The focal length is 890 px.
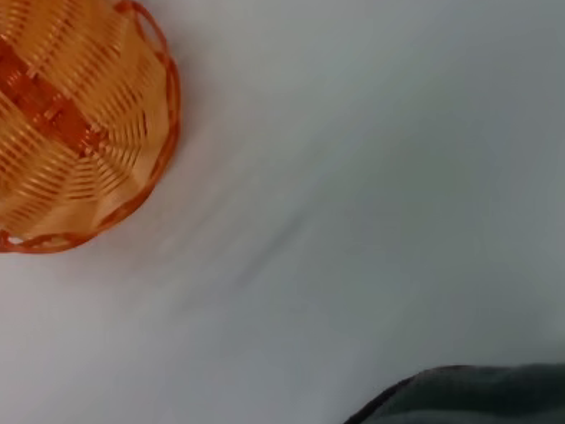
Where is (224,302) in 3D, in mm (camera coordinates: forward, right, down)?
(355, -23, 36)

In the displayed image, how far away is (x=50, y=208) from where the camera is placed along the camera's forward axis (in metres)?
0.324

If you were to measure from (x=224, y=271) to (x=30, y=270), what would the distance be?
7.9cm

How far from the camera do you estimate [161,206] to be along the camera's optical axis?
35.7 cm

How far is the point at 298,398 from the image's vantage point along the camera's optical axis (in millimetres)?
353

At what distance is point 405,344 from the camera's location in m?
0.350

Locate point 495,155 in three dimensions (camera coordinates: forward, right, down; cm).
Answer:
(34.7, 8.2, -2.2)

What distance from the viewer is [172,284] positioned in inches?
14.05

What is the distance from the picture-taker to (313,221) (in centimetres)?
35.2

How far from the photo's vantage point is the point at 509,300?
1.138 ft

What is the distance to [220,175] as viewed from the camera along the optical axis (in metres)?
0.355

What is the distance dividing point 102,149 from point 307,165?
81 millimetres

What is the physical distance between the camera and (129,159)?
0.334 meters

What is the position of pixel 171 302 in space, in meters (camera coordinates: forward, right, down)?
(0.357, -0.044, 0.036)

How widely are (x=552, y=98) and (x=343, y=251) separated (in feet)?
0.327

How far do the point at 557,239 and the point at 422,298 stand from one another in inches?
2.19

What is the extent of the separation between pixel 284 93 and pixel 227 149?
32mm
